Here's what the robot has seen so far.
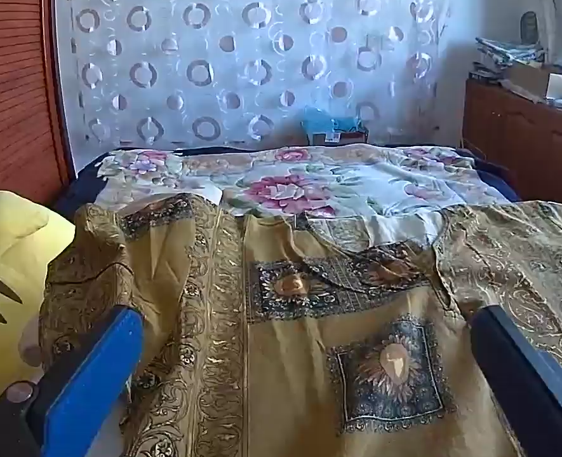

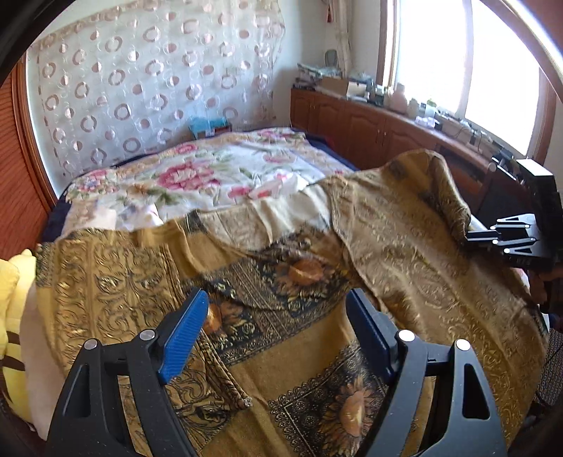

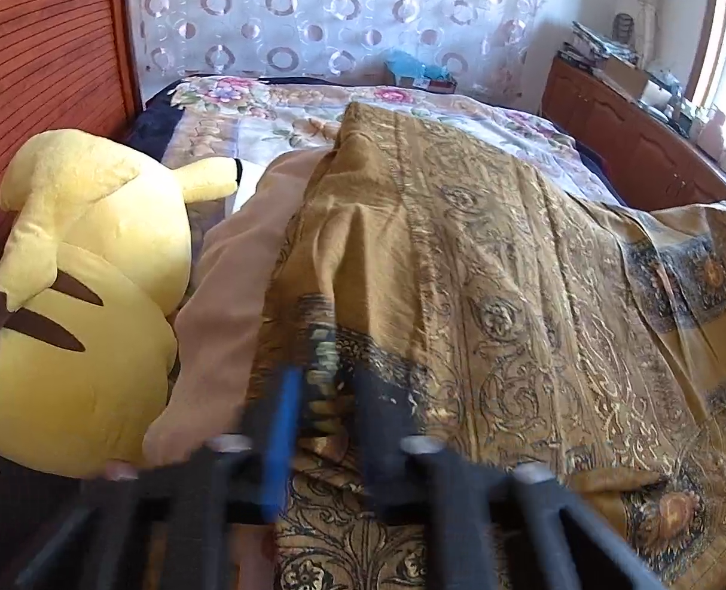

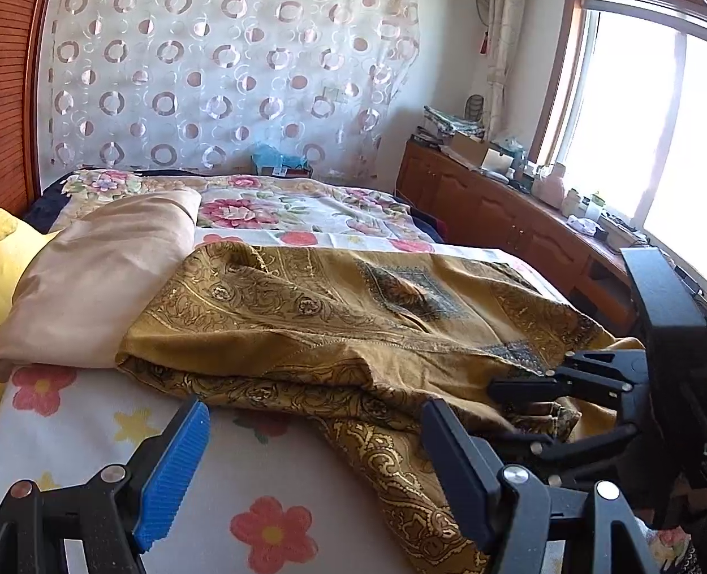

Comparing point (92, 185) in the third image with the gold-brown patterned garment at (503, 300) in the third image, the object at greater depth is point (92, 185) in the third image.
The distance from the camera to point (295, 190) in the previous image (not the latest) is 0.2 m.
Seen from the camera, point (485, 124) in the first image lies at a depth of 2.0 m.
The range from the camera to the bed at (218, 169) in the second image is 0.9 m.
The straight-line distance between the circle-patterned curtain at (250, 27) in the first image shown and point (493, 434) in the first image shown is 2.1 m.
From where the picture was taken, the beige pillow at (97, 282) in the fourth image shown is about 0.2 m away.
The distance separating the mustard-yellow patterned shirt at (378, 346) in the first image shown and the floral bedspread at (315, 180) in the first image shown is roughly 1.0 m.
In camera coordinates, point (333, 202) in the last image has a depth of 1.4 m.
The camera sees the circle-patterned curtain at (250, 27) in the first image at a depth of 1.9 m.
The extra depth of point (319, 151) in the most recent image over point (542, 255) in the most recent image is 0.6 m.
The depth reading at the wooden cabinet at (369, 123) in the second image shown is 1.3 m.
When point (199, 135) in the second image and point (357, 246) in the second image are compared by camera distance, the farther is point (199, 135) in the second image.
